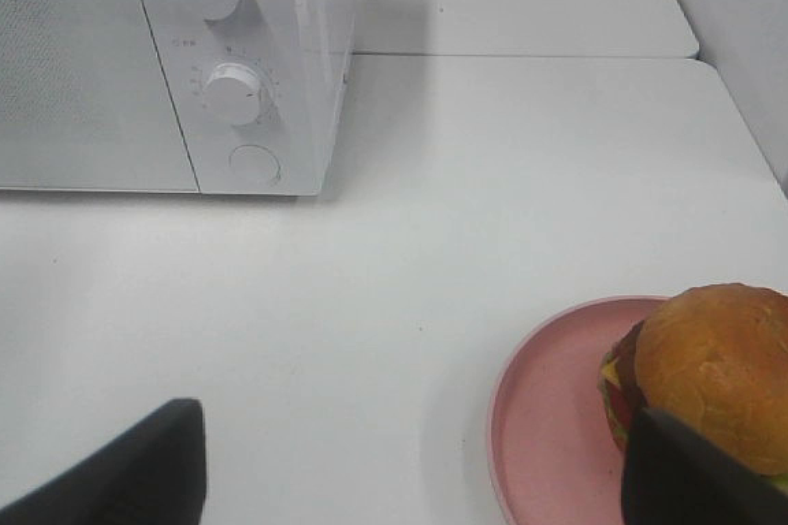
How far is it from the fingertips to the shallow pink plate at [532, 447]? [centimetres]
26.2 centimetres

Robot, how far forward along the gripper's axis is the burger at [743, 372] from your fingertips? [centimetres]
16.4 centimetres

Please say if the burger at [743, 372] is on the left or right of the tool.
right

